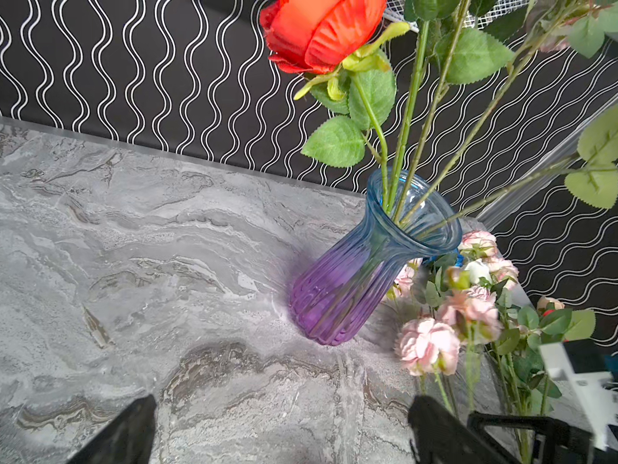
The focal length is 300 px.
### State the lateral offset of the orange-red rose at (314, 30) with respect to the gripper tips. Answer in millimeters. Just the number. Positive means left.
-16

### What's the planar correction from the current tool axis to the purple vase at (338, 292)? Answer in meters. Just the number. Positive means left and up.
[-0.061, -0.111]

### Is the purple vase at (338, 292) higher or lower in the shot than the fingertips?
higher

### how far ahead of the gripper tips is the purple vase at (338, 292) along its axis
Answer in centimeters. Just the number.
23.1

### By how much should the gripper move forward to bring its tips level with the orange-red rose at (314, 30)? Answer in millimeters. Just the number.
140

